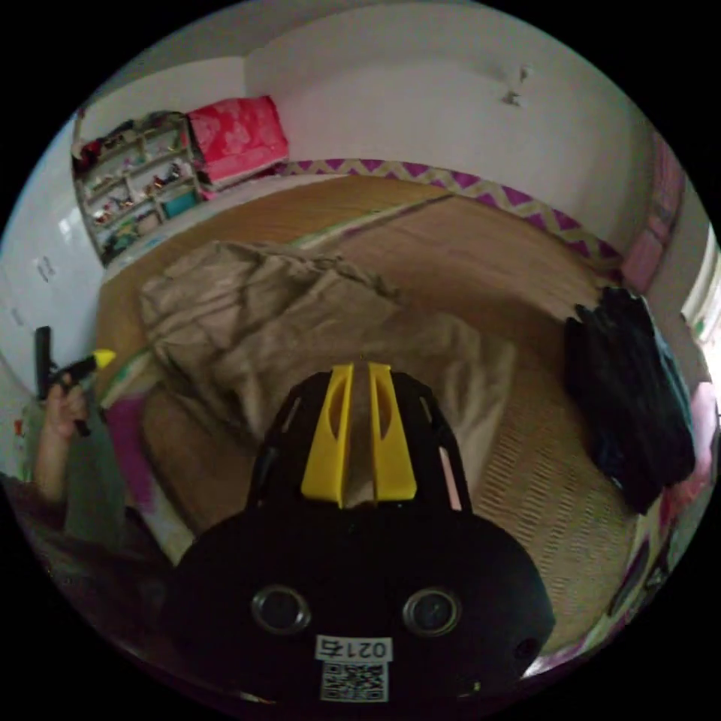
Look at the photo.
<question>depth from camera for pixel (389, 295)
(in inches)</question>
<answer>13.8</answer>
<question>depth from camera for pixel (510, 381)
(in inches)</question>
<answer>11.0</answer>
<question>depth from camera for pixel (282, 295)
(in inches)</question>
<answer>12.7</answer>
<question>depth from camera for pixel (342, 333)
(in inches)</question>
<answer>11.4</answer>
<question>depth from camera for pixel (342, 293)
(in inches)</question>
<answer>13.0</answer>
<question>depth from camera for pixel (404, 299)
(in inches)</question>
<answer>14.0</answer>
